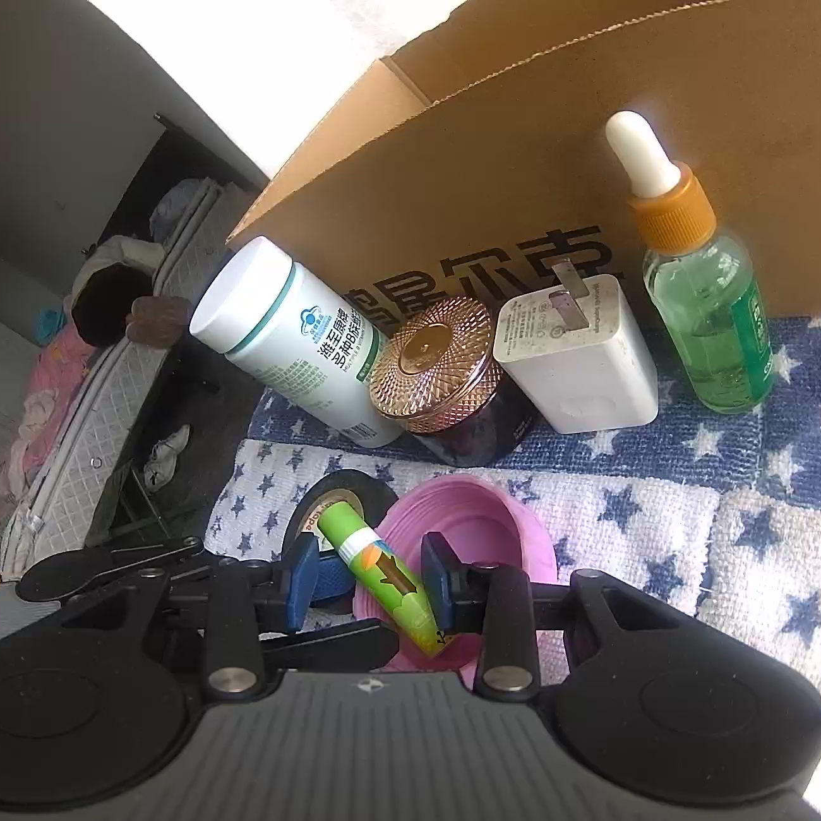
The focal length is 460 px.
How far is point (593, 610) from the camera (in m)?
0.071
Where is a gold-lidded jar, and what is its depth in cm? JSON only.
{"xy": [436, 377], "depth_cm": 17.1}
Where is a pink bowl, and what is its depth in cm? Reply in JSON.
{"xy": [485, 525], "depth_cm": 17.1}
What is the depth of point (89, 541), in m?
1.521
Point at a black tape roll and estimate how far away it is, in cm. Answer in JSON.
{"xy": [369, 497], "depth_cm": 21.3}
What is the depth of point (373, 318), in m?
0.226
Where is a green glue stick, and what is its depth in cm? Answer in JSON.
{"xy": [359, 545], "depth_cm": 13.4}
